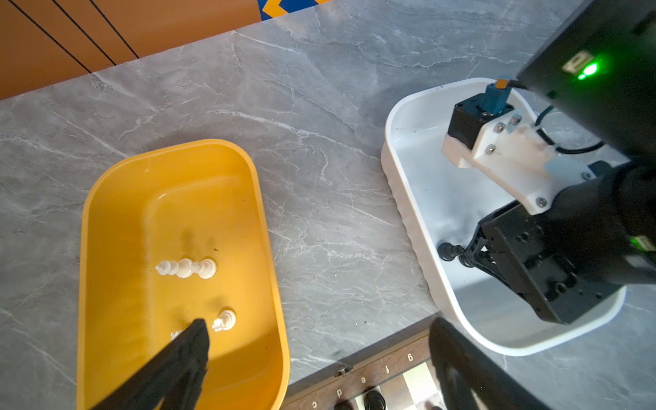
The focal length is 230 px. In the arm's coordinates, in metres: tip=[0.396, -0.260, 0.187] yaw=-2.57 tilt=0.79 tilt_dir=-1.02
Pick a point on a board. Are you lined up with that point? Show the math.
Board: at (376, 371)
Where the gripper would land, going straight down: (315, 301)
Offset right in the picture ≈ 0.060 m
Offset up in the picture ≈ -0.059 m
Picture right, in the arm's axes = (cos(yaw), sin(yaw)) = (cos(-2.57), sin(-2.57)) = (-0.841, -0.541)
Picture up, in the arm's axes = (-sin(yaw), cos(yaw)) = (0.541, -0.841)
Move = offset right * picture right + offset up * picture up = 0.060 * (-0.841, -0.541) + (-0.059) * (0.541, -0.841) = (-0.082, 0.017) m
New position = tip + move = (0.396, -0.260) + (-0.082, 0.017) = (0.314, -0.243) m
Distance to move = sqrt((-0.082)^2 + 0.017^2) = 0.084 m
Lined up (within 0.02 m)? 0.084 >= 0.02, so no
